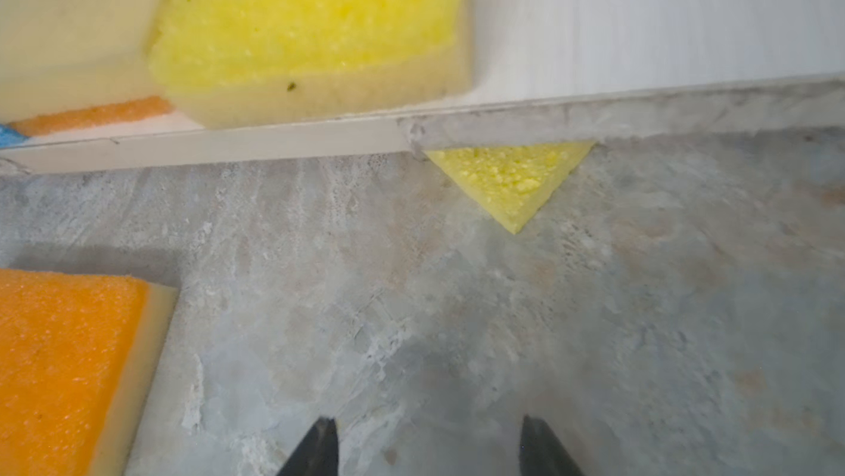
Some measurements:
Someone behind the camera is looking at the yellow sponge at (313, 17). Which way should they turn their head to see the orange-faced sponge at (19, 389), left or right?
Left

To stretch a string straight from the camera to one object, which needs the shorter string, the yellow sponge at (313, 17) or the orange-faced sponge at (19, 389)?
The yellow sponge

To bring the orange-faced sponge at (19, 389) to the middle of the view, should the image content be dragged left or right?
Right

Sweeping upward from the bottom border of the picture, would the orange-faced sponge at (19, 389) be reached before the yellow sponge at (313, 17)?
Yes

